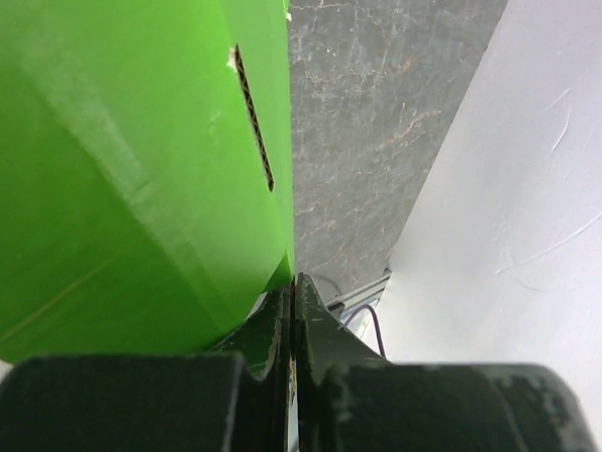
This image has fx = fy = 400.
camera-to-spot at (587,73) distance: 24.5 inches
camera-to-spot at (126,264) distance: 3.1 inches
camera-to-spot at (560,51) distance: 25.1 inches
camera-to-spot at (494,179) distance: 27.9 inches
